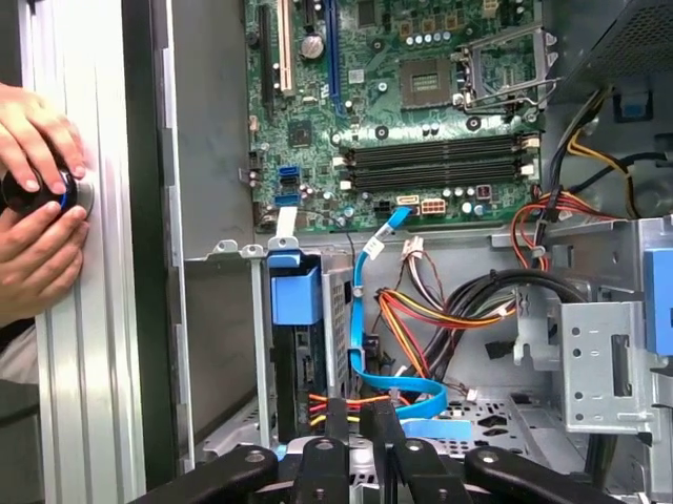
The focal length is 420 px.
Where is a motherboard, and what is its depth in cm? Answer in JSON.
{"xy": [386, 104], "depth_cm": 35.2}
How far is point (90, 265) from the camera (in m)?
0.436
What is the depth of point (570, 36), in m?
0.275
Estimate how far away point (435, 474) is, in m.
0.095
